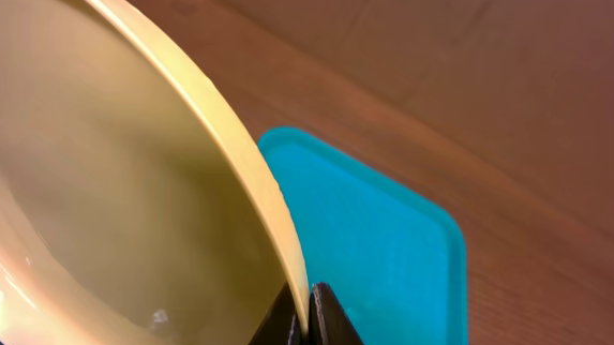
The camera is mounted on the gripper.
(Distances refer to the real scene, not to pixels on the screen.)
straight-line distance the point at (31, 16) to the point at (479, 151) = 25.8 inches.
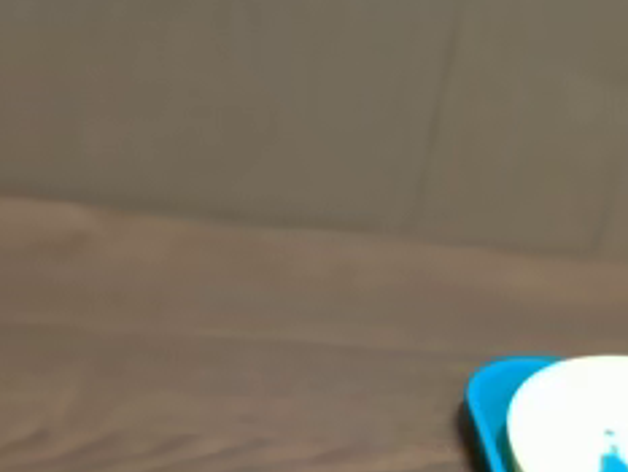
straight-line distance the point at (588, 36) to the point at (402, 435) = 12.8 inches.
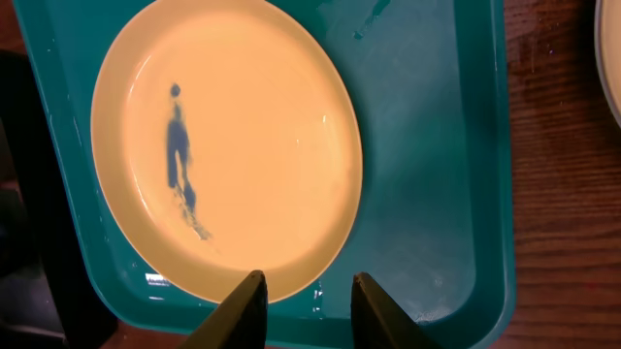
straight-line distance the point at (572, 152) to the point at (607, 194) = 0.9 inches.
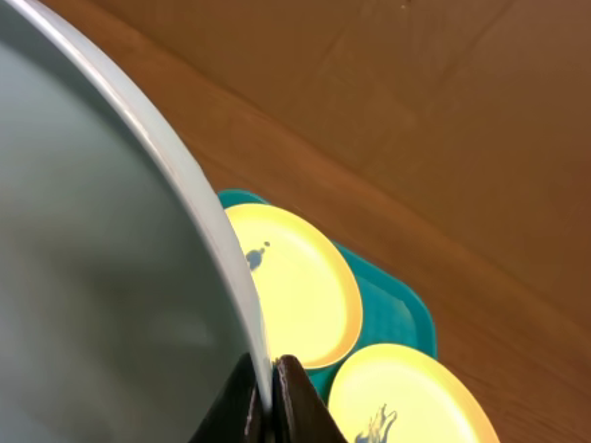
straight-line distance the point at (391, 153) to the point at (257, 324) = 23.9 inches.
